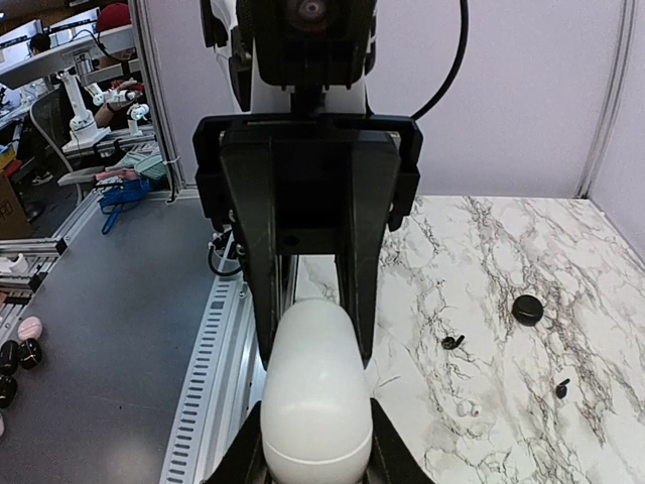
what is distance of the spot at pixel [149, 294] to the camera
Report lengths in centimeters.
50.6 centimeters from the camera.

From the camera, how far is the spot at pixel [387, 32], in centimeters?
The camera is 55.5 centimeters from the spot at pixel [387, 32].

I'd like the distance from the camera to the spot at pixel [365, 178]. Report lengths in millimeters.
Its depth is about 123 millimeters.

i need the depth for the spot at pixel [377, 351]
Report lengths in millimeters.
Maybe 416 millimeters.

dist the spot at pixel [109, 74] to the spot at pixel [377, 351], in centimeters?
That's roughly 81.5 centimeters.

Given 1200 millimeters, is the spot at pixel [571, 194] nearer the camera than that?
yes

